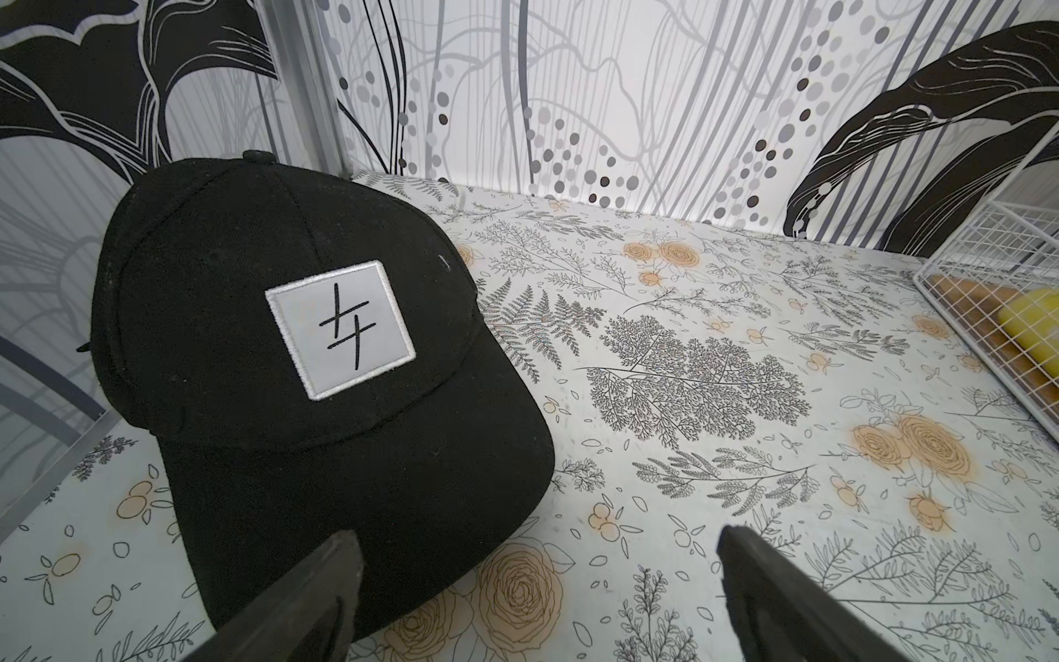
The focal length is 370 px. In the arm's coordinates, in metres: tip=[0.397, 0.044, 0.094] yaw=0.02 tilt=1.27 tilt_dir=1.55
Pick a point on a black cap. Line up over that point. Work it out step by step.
Black cap: at (295, 348)
Going straight down, the gripper lands at: (512, 622)
Offset right in the image ≈ -0.102 m
Offset up in the image ≈ 0.079 m
Image right, in the arm's axes = (cos(yaw), sin(yaw)) = (cos(0.02), sin(0.02)) = (1.000, 0.020)
Image up, in the arm's axes = (-sin(yaw), cos(yaw)) = (-0.020, 1.000)
Move = offset right * image right + offset up * image up = -0.102 * (1.000, 0.020) + 0.079 * (-0.020, 1.000) = (-0.104, 0.077) m
Target = tip + move = (0.397, 0.044) + (-0.104, 0.077) = (0.293, 0.121) m
Distance to move = sqrt((-0.104)^2 + 0.077^2) = 0.129 m
Already lined up (within 0.02 m)? 0.129 >= 0.02, so no
